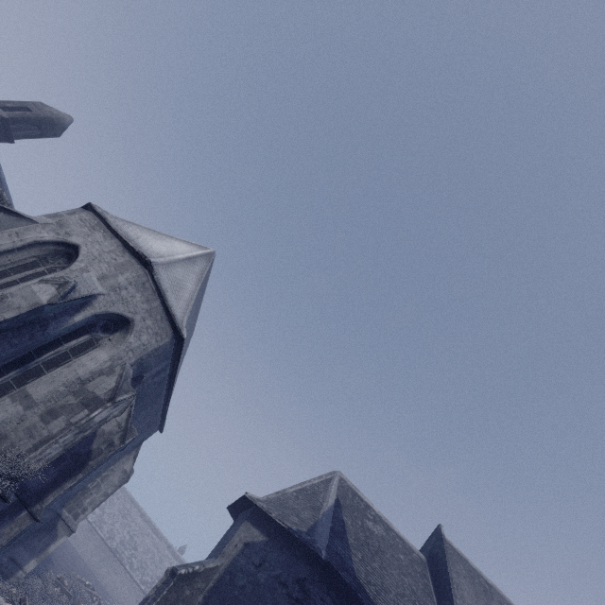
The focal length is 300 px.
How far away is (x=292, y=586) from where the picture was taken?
1014 centimetres

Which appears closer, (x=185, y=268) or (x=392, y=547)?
(x=185, y=268)

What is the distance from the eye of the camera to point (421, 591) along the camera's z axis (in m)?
12.9

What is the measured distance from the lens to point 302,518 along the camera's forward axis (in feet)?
40.1

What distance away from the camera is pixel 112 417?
8164 millimetres

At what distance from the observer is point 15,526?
8109mm

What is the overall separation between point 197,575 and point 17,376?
8.95 m

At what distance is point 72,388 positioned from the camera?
812 centimetres

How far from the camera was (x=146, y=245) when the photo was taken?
10.4 m

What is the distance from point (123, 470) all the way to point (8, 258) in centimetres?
1255

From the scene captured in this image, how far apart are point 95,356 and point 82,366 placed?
398 mm

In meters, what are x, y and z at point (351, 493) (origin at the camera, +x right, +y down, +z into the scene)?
(2.48, 9.76, 15.43)

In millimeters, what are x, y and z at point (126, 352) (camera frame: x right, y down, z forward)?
(-5341, 1503, 9164)

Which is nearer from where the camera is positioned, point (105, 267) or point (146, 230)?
point (105, 267)

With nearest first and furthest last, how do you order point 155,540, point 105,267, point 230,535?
point 105,267 < point 230,535 < point 155,540

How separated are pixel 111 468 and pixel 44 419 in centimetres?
999

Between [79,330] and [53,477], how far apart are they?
15.2 ft

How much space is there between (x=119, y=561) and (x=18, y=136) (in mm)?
55755

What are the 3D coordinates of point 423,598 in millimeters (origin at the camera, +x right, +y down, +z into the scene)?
(5063, 12353, 12609)

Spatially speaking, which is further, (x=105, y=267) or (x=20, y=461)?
(x=105, y=267)

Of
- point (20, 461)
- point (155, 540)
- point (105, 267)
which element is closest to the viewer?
point (20, 461)

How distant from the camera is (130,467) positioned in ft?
52.3

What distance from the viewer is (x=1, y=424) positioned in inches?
278
